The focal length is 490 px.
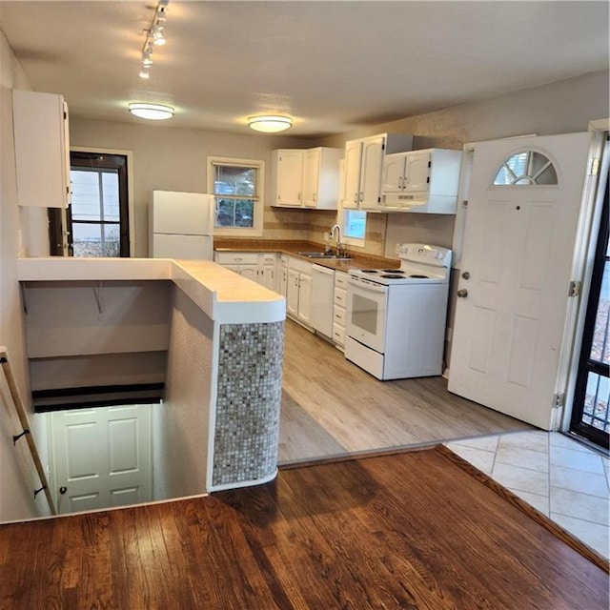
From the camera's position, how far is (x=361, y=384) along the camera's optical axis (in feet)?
13.4

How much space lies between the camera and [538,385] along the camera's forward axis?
3332 mm

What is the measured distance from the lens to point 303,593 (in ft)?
5.72

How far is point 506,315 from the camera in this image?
352cm

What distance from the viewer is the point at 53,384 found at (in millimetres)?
4109

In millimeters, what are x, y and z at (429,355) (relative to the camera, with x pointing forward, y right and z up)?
(4312, 1098, -442)

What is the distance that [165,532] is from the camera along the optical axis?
204cm

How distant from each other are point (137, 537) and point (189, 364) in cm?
118

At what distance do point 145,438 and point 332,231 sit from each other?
10.6 feet

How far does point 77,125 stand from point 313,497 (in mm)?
5578

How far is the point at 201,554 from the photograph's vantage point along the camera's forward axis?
1920mm

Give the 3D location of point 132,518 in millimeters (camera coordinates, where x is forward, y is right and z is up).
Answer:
(2129, -750, -929)

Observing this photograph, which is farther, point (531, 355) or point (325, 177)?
point (325, 177)

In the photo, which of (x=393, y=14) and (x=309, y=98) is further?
(x=309, y=98)

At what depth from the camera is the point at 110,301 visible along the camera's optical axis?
13.0 feet

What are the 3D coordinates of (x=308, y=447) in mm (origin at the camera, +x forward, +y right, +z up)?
(2895, 20, -845)

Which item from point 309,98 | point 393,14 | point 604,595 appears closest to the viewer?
point 604,595

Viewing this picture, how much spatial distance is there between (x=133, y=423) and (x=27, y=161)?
2.61 m

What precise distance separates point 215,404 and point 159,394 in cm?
238

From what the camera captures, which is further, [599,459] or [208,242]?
[208,242]

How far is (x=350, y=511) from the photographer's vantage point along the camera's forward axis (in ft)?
7.37

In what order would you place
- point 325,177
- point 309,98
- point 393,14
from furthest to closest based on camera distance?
point 325,177, point 309,98, point 393,14

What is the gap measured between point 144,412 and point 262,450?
2.61 m
